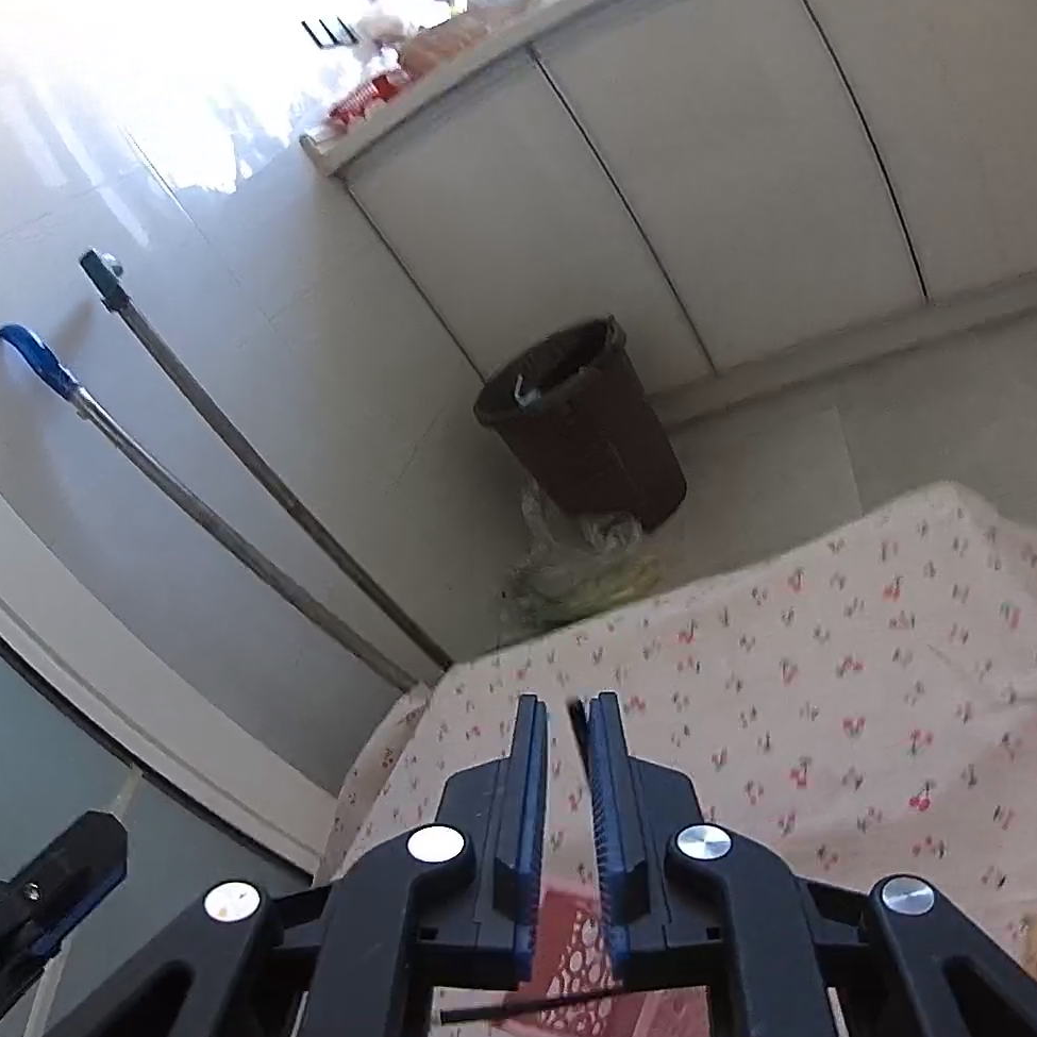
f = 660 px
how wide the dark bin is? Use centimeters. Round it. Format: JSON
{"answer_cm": 21}
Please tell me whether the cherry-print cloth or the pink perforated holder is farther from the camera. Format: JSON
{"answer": "cherry-print cloth"}
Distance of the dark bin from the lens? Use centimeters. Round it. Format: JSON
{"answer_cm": 87}
